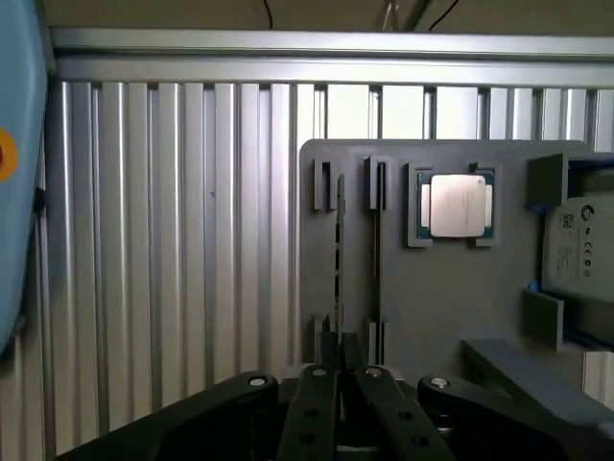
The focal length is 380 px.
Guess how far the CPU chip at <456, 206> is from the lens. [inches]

10.0 inches

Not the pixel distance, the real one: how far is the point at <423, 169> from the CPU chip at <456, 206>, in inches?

1.3 inches

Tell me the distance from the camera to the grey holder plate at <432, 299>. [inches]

10.6 inches

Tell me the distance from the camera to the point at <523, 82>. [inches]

10.8 inches

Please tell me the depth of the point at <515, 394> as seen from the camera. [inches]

7.9 inches

